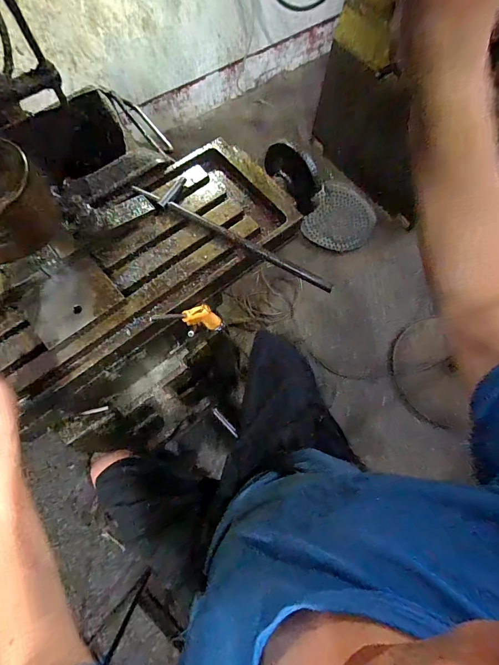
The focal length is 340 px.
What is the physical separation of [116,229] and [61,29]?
4.072 feet

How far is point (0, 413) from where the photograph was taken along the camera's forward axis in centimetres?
36.8

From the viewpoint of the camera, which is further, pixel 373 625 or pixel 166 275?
pixel 166 275

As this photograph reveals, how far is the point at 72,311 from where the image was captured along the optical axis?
1.649ft

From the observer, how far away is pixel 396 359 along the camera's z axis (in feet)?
4.305

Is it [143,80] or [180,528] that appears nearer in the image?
[180,528]

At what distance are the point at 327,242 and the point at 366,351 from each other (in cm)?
56.0

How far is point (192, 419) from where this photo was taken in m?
0.708

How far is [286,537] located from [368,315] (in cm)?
136.2

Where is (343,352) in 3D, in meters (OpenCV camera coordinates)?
(0.448, 0.094, 1.603)

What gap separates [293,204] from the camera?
0.615 m

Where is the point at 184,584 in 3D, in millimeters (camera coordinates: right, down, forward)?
(-102, 394, 525)

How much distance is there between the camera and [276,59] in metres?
1.912

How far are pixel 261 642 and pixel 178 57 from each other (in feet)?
6.575

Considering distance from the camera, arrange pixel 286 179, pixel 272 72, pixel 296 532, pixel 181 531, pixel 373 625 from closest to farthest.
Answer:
pixel 373 625 < pixel 296 532 < pixel 181 531 < pixel 286 179 < pixel 272 72

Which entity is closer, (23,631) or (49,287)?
(23,631)

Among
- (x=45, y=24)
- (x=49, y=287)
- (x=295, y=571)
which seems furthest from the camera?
(x=45, y=24)

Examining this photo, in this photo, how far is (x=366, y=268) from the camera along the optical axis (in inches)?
61.19

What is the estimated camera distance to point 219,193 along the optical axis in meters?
0.594

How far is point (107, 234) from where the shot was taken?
1.732 ft

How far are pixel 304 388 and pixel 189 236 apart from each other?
1.141ft

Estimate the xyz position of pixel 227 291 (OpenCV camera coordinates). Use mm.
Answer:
(-96, -174, 1441)

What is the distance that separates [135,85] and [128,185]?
1283 millimetres
